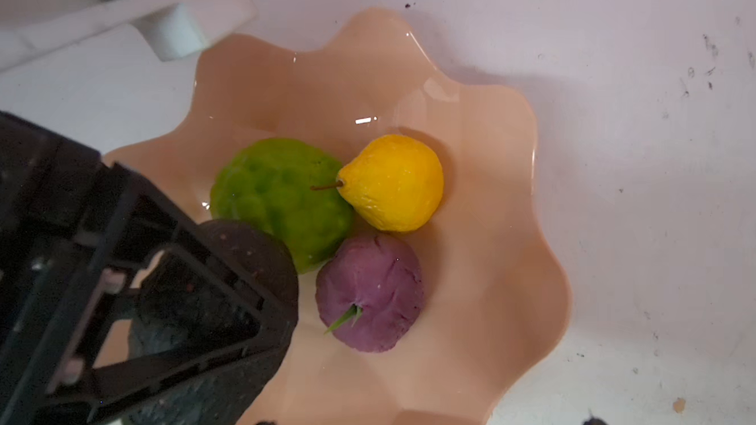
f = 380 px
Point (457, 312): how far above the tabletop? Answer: 2.3 cm
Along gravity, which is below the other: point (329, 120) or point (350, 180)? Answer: point (329, 120)
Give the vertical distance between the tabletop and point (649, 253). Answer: 0.0 cm
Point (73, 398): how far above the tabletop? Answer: 14.6 cm
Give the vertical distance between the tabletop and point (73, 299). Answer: 15.9 cm
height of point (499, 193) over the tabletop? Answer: 4.3 cm
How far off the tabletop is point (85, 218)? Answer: 16.2 cm
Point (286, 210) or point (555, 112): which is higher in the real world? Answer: point (286, 210)
